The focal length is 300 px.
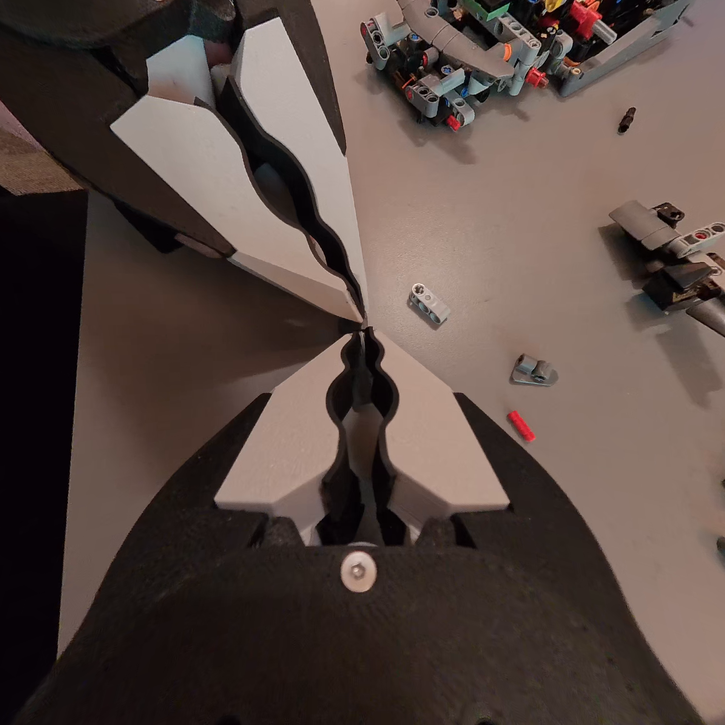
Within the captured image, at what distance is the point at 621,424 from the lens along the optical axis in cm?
15.0

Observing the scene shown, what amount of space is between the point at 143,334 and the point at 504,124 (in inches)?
9.70

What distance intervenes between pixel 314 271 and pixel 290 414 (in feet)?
0.196

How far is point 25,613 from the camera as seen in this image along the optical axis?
0.131 metres

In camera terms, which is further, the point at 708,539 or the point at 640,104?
the point at 640,104

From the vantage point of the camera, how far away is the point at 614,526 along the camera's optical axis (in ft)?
0.458

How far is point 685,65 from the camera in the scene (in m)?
0.209

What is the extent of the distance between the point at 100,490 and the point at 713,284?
30.4 centimetres

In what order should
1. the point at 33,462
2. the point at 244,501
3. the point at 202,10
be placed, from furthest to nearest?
the point at 33,462 > the point at 202,10 > the point at 244,501

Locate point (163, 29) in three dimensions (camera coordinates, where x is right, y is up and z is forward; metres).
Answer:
(-0.054, 0.091, 0.083)

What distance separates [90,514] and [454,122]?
0.281 meters

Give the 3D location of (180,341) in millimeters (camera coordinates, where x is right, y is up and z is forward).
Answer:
(-92, 11, 154)

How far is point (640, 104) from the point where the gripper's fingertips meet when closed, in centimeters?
24.3

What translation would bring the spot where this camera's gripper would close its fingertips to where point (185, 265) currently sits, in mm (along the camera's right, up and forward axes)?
(-96, 38, 12)

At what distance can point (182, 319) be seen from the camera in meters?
0.157

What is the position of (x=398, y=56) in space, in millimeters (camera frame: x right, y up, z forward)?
(23, 195, 194)

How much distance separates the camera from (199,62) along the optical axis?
0.097m

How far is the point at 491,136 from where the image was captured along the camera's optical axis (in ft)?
0.625

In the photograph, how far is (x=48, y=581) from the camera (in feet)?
0.437

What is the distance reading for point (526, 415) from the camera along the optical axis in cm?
15.0

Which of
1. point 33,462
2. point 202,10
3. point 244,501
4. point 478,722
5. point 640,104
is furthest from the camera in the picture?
point 640,104

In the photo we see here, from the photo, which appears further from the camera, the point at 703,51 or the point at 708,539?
the point at 703,51

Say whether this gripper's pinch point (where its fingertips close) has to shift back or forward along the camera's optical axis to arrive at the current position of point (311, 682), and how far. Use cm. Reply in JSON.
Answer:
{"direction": "back", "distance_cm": 11.4}

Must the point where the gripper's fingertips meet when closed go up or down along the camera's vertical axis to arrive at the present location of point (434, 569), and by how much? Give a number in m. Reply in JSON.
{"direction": "down", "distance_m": 0.049}

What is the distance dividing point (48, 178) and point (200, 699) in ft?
5.286

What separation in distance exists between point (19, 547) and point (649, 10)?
46.0 cm

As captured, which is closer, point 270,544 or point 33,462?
point 270,544
